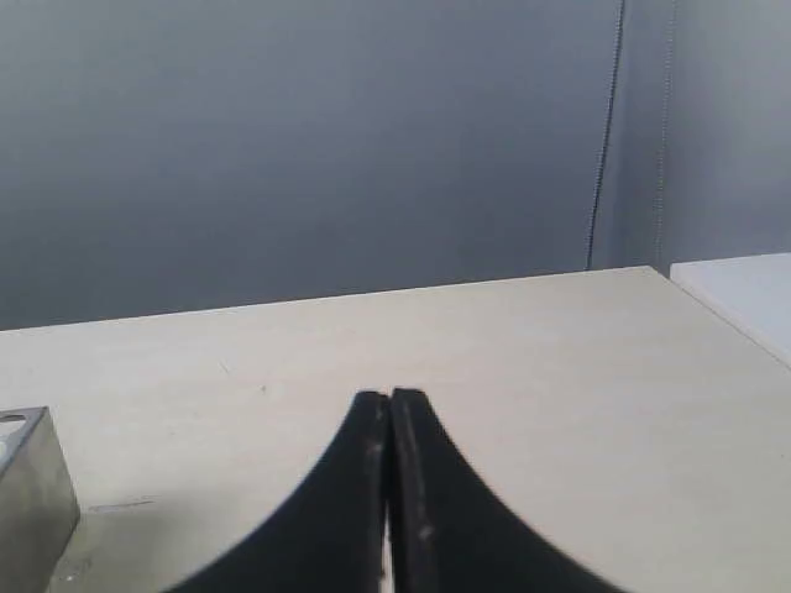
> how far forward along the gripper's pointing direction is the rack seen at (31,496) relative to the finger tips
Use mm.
I'd say 181 millimetres.
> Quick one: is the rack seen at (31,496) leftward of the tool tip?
Yes.
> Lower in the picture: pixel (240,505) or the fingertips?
Pixel (240,505) is lower in the picture.
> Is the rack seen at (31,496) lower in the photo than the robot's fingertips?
Yes.
